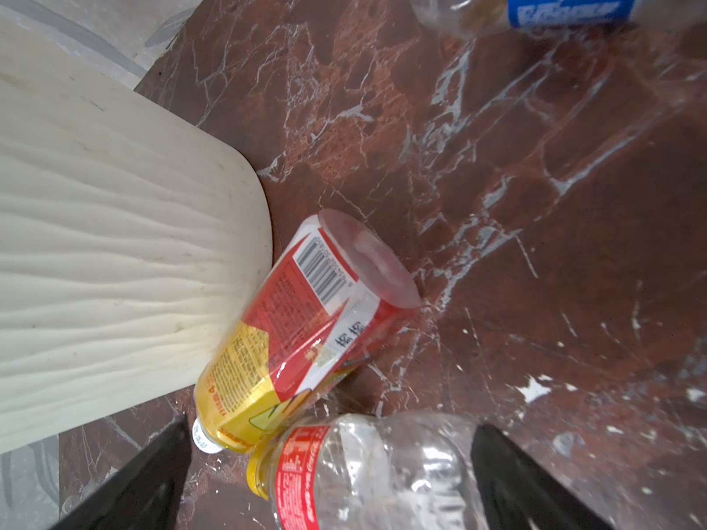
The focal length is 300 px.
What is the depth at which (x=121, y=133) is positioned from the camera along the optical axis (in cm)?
14.7

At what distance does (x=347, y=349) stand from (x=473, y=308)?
0.073m

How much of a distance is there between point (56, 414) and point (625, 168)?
0.955ft

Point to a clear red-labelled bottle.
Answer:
(372,473)

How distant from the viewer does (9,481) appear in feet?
1.496

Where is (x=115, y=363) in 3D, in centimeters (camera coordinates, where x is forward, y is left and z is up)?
(14.9, 12.8, -5.0)

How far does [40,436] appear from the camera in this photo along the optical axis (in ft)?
0.480

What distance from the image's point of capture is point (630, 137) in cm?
13.9

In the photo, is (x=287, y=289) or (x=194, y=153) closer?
(x=287, y=289)

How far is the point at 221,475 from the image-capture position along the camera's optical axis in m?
0.255

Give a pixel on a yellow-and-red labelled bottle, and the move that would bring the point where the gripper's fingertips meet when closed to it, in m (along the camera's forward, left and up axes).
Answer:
(304,321), offset (0.042, 0.013, 0.027)

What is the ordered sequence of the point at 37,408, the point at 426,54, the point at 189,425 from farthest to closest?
1. the point at 189,425
2. the point at 426,54
3. the point at 37,408

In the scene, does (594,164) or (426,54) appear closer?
(594,164)

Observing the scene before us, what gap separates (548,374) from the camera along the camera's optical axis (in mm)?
148

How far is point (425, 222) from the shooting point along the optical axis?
0.590 ft

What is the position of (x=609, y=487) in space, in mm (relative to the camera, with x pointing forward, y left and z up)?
(135, -107, -88)

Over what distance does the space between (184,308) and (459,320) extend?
0.159m

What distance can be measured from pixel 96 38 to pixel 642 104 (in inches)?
20.90

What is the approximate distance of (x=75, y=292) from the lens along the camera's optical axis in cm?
12.2
